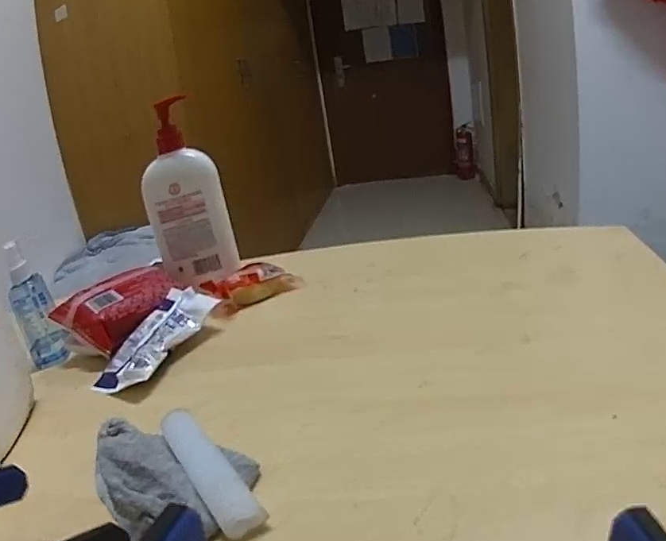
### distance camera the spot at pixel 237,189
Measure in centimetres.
around 205.4 cm

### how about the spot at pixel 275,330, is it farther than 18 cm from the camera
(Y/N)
Y

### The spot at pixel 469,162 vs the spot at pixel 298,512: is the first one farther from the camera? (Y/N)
Y

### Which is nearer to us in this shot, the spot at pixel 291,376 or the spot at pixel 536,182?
the spot at pixel 291,376

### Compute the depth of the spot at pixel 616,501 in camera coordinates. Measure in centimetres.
around 17.0 cm

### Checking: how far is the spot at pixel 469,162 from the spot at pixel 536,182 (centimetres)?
around 188.3 cm

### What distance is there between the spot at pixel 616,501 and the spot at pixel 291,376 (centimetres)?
around 21.5 cm

